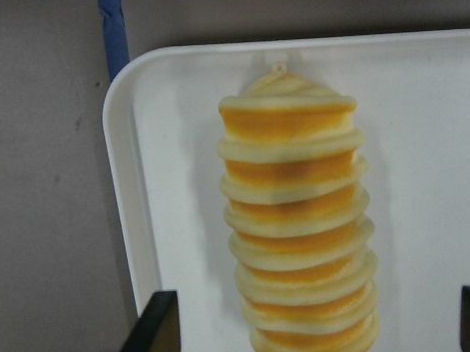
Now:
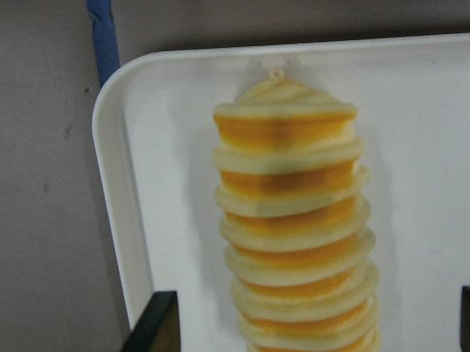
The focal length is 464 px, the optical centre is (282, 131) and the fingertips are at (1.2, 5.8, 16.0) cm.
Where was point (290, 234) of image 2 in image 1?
[293, 221]
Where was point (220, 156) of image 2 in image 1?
[225, 146]
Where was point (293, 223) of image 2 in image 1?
[296, 210]
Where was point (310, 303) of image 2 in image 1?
[311, 287]
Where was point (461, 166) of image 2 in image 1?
[455, 157]
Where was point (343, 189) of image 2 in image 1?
[343, 178]
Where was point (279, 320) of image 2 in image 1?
[282, 304]
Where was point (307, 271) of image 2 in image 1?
[309, 256]
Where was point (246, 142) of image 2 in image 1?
[251, 132]
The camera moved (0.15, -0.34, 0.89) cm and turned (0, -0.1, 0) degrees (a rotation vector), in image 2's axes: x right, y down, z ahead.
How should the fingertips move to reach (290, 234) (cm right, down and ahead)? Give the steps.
Same point in image 1: (293, 221)
Lens distortion: small
Corrected for the turn = (293, 221) rotated by (0, 0.1, 0) degrees = (294, 221)
Disparity in y = 221 - 234 = -13 px
Pixels from centre = 221 - 131 = 90 px
Depth = (focal length · move down - pixels from centre · move ahead) / disparity = (464 · (-0.34) - 90 · 0.89) / (-13) = (-157.76 - 80.1) / (-13) = -237.86 / (-13) = 18.3 cm
Right of the camera = (x - centre x) · depth / focal length = (290 - 282) · 18.3 / 464 = 0.3 cm
Down from the camera = (y - centre y) · depth / focal length = (234 - 131) · 18.3 / 464 = 4.1 cm
From the fingertips = (right, down, depth) - fingertips = (0.3, 4.1, 18.3) - (1.2, 5.8, 16.0) = (-0.9, -1.7, 2.3) cm
Would closing now pinch that exact spot? no
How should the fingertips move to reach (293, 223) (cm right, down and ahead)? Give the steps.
Same point in image 1: (296, 210)
Lens distortion: small
Corrected for the turn = (296, 210) rotated by (0, 0.1, 0) degrees = (297, 210)
Disparity in y = 210 - 223 = -13 px
Pixels from centre = 210 - 131 = 79 px
Depth = (focal length · move down - pixels from centre · move ahead) / disparity = (464 · (-0.34) - 79 · 0.89) / (-13) = (-157.76 - 70.31) / (-13) = -228.07 / (-13) = 17.5 cm
Right of the camera = (x - centre x) · depth / focal length = (293 - 282) · 17.5 / 464 = 0.4 cm
Down from the camera = (y - centre y) · depth / focal length = (223 - 131) · 17.5 / 464 = 3.5 cm
From the fingertips = (right, down, depth) - fingertips = (0.4, 3.5, 17.5) - (1.2, 5.8, 16.0) = (-0.8, -2.3, 1.5) cm
Would closing now pinch that exact spot? no
